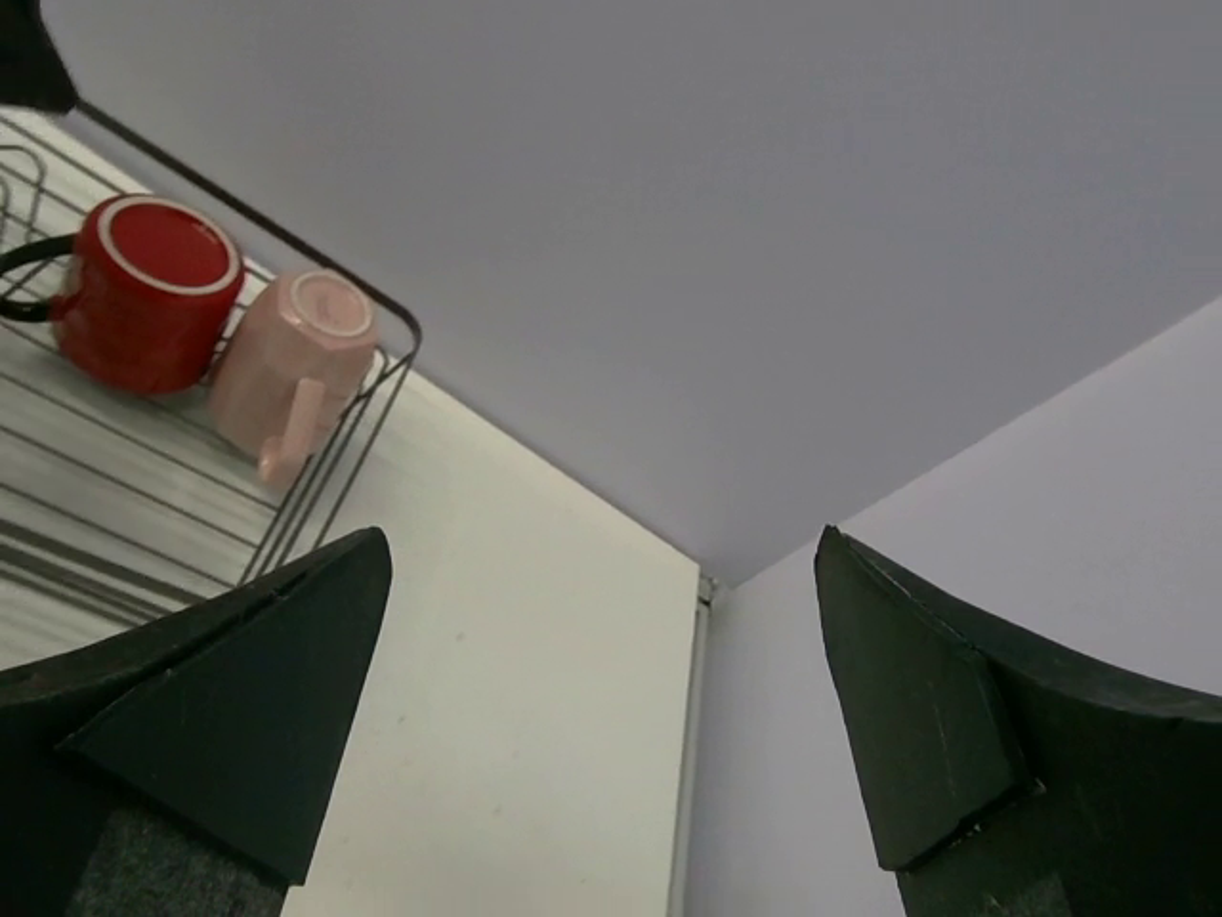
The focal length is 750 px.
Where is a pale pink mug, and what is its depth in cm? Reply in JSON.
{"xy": [294, 363], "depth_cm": 42.8}
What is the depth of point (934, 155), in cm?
45.9
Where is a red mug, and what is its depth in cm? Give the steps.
Pixel: (142, 306)
Edge pixels: (81, 368), (152, 196)
Span in the image = √((152 - 81)² + (368 - 196)²) = 186 px
Physical span ≈ 10.8 cm
Distance from the camera = focal length × physical span / span in the image = 750 × 10.8 / 186 = 43.5 cm
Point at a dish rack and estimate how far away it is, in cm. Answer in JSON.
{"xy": [138, 516], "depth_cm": 43.5}
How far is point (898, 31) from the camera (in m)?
0.42
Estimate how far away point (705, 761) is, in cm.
64.2
